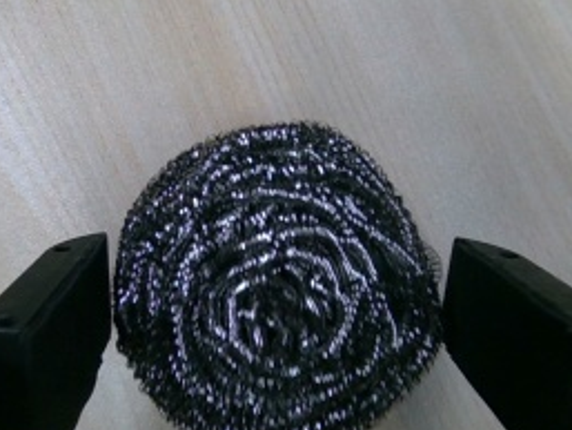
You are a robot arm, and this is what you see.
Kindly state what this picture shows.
The picture shows a metallic mesh scrubber positioned between two dark gripper fingers above a light wood-grain surface.
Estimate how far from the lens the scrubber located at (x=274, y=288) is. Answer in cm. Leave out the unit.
7.7
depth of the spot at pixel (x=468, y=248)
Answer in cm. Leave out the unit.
9.0
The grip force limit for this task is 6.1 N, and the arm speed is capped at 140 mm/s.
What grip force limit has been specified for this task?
6.1 N
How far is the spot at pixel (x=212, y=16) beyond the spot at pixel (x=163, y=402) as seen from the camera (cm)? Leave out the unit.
3.4
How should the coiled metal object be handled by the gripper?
It should be grasped gently from opposite sides, as its springy strands may compress or snag.
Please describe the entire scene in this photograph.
A round scouring pad made of coiled, shiny metal strands rests on a pale surface with a faint wood grain. Two black gripper fingers are visible at the left and right edges, on either side of the pad.
